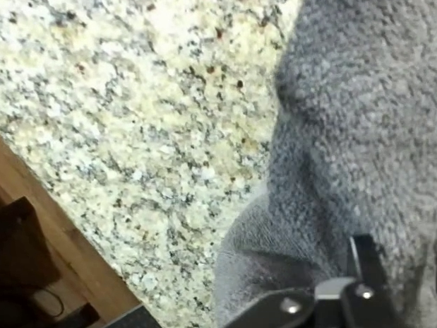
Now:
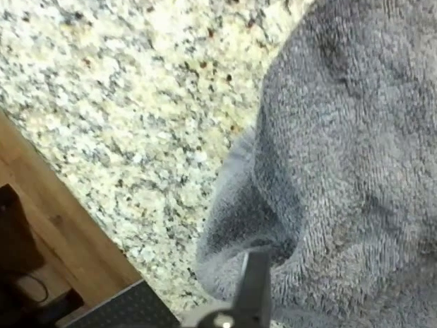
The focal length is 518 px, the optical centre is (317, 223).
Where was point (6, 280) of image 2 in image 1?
[22, 294]
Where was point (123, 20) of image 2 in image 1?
[121, 19]
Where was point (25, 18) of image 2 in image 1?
[11, 19]
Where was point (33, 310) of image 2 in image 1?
[48, 325]
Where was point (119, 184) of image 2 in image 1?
[117, 203]
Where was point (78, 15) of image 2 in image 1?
[70, 15]
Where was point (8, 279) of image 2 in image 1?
[24, 293]
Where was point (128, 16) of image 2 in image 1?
[126, 15]
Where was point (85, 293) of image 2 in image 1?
[100, 308]
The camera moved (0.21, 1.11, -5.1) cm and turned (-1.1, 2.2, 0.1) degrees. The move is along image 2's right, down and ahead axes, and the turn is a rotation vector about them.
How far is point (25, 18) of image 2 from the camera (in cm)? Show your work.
Match in image 1: (11, 19)
Lens distortion: small
Without the rotation = (11, 19) rotated by (1.1, -2.2, -0.1) degrees = (-19, 3)
Parallax in x = -19 - 25 = -44 px
Pixels from centre = -19 - 317 = -336 px
Depth = (focal length * move right - pixels from centre * move ahead) / parallax = (518 * 0.21 - (-336) * (-5.1)) / (-44) = (108.78 - 1713.6) / (-44) = -1604.82 / (-44) = 36.5 cm
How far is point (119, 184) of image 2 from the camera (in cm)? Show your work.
Match in image 1: (117, 203)
Lens distortion: small
Without the rotation = (117, 203) rotated by (1.1, -2.2, -0.1) degrees = (94, 193)
Parallax in x = 94 - 119 = -25 px
Pixels from centre = 94 - 317 = -223 px
Depth = (focal length * move right - pixels from centre * move ahead) / parallax = (518 * 0.21 - (-223) * (-5.1)) / (-25) = (108.78 - 1137.3) / (-25) = -1028.52 / (-25) = 41.1 cm
